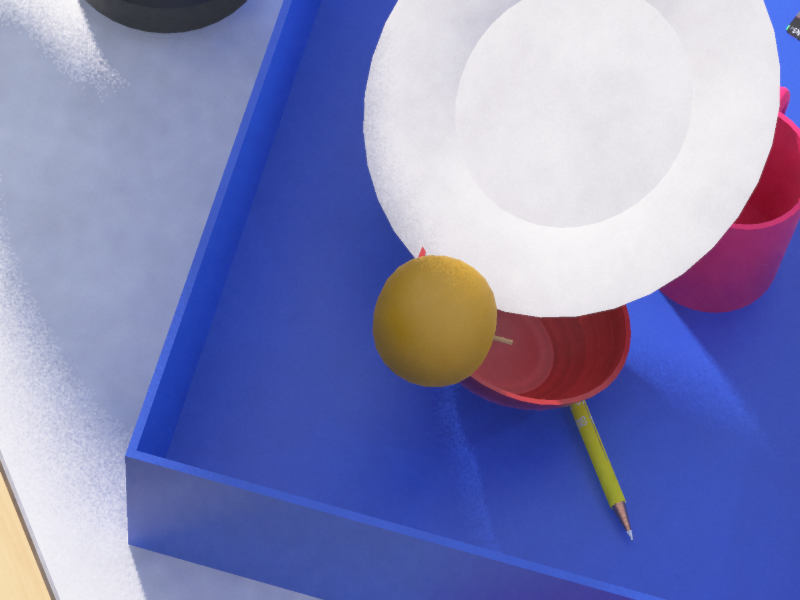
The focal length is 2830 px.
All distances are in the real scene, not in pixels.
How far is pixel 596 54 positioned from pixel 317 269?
20.6 centimetres

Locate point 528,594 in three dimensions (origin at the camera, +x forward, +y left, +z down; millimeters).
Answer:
(1429, -65, 149)

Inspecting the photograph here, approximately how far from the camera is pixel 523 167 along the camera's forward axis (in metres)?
1.526

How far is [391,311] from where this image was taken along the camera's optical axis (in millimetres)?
1440

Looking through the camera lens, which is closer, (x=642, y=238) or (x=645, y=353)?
(x=642, y=238)

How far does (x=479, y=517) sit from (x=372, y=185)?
21.2 cm

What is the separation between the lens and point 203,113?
1.642m

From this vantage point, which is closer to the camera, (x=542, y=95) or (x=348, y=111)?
(x=542, y=95)

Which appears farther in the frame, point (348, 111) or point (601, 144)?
point (348, 111)

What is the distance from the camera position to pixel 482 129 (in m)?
1.540

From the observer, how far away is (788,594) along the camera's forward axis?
5.022 ft

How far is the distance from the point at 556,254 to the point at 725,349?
0.144 meters

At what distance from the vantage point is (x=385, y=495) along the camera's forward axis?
5.051 ft

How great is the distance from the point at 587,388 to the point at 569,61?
177 mm

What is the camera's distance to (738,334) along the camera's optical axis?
5.247ft

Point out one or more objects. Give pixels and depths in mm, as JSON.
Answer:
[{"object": "plate", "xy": [570, 139], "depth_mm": 1518}]

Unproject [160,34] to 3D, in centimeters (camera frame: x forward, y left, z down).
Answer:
(166.4, 14.1, -15.6)

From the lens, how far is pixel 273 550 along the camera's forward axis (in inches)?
57.88
